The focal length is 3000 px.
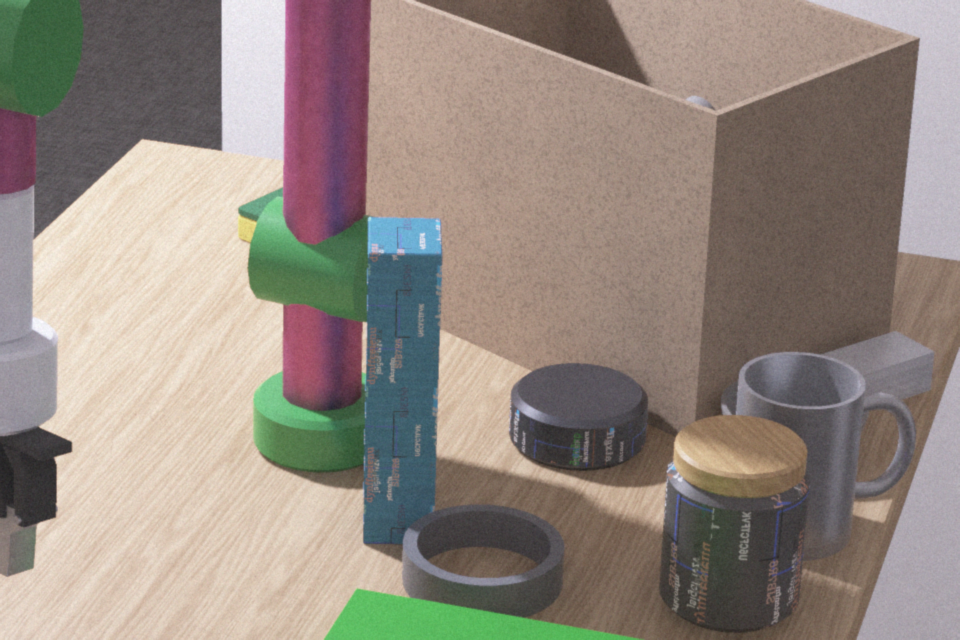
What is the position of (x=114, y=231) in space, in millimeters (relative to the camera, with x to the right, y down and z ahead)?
(-259, -63, 2124)

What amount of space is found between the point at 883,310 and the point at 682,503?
383 mm

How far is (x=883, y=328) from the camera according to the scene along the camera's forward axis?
1981mm

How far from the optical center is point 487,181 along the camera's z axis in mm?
1923

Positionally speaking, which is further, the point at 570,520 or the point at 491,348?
the point at 491,348

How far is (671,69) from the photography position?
2050 mm

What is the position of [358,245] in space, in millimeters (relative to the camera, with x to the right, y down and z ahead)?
(-71, -44, 1756)

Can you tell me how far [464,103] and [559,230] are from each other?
0.105 meters

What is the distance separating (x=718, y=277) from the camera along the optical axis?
1823 millimetres

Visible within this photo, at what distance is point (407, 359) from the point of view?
1.687m

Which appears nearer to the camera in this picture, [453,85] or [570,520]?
[570,520]

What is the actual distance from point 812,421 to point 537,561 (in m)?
0.177

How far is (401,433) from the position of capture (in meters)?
1.707

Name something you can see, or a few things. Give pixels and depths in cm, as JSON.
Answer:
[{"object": "box", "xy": [401, 375], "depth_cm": 169.1}]

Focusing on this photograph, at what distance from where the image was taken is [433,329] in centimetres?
167.9

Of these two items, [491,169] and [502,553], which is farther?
[491,169]

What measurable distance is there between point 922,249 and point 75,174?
182.1 cm

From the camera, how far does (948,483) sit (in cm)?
242.6
